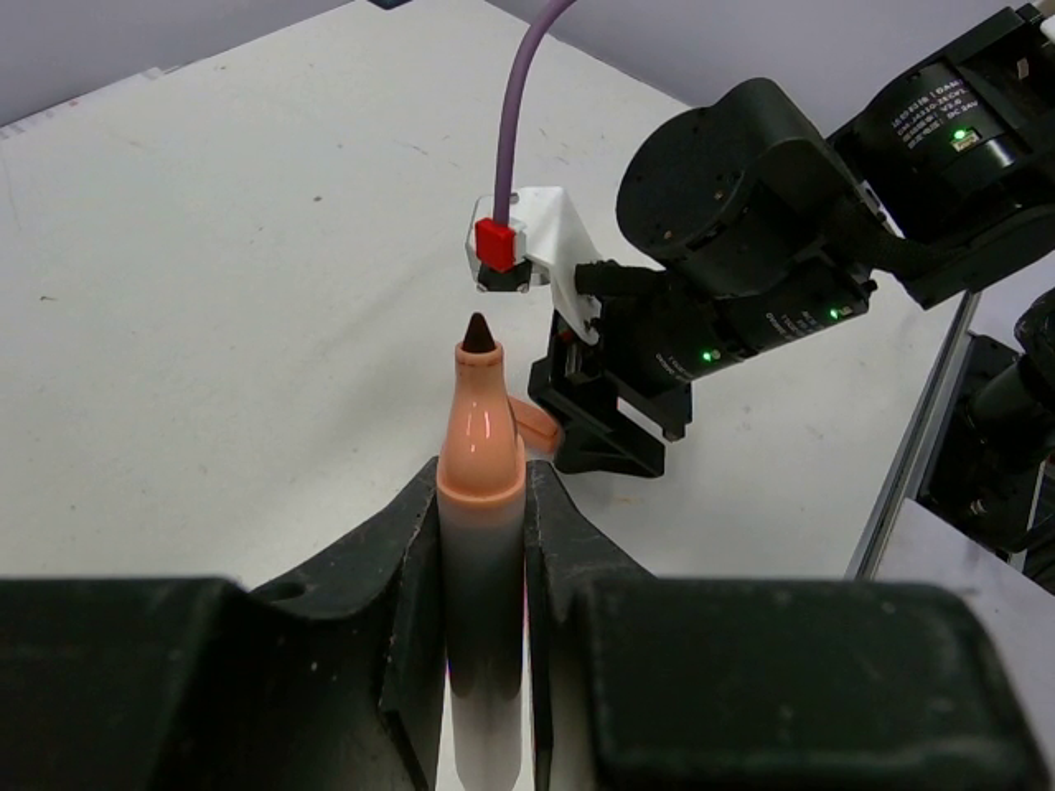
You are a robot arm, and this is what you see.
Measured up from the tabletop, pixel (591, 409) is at 10.2 centimetres.
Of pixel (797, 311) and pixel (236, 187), pixel (797, 311) is higher.
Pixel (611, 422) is 9.3 centimetres above the tabletop.
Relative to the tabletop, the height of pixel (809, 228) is 22.1 centimetres.
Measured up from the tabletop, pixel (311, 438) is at 0.0 centimetres.
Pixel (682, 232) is 22.0 centimetres above the tabletop.
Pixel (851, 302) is 19.0 centimetres above the tabletop.
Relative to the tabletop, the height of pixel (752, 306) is 17.3 centimetres.
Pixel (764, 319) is 17.0 centimetres above the tabletop.
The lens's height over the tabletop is 36.6 centimetres.
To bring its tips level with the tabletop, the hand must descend 23.4 centimetres.
